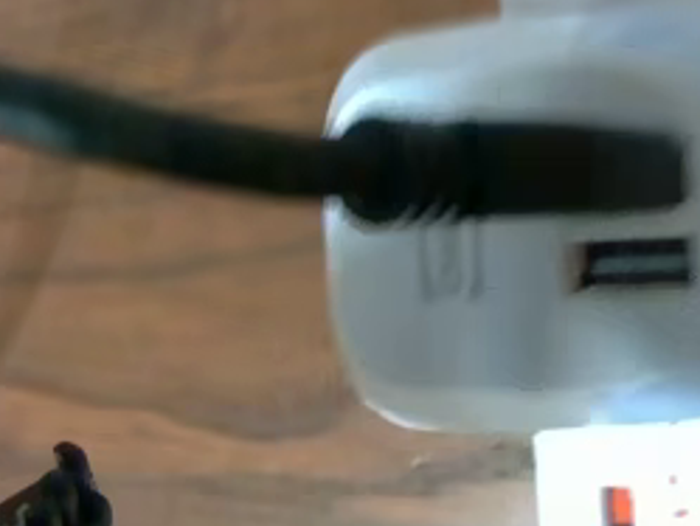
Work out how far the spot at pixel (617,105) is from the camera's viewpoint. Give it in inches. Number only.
3.5

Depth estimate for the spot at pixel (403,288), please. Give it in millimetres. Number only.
109

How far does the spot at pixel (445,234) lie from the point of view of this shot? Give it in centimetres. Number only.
10.4

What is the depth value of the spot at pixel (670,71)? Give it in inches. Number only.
3.4

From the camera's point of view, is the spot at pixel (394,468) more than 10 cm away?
Yes

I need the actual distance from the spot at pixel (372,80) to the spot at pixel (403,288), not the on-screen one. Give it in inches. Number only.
1.0

